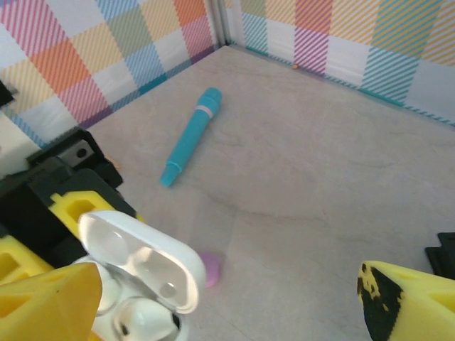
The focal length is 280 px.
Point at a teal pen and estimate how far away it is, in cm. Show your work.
Location: (190, 135)
Edge pixels: (182, 133), (198, 141)
Size in the image = sqrt((198 - 182)^2 + (141 - 133)^2) = 18 px
True size ≈ 3.4 cm
Depth = focal length * true size / size in the image = 280 * 3.4 / 18 = 52.9 cm
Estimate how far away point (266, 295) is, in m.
0.34
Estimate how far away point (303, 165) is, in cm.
45.8
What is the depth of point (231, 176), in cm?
47.1
